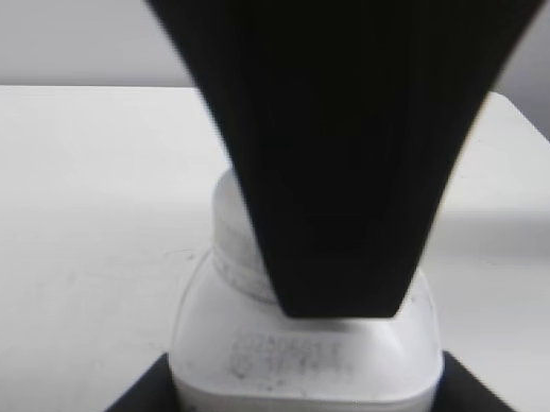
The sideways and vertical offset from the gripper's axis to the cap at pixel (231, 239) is 1cm to the left and 4cm up.
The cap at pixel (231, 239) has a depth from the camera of 10cm.
